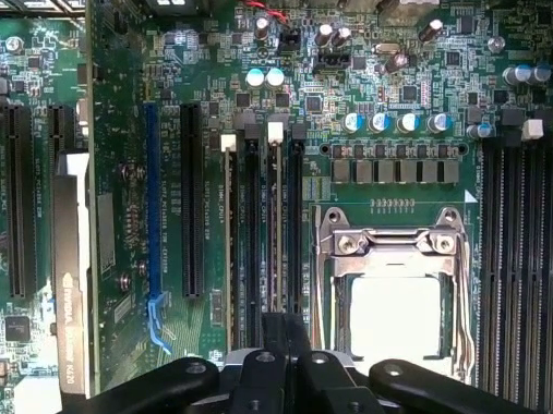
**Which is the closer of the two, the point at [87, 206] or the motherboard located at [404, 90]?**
The point at [87, 206]

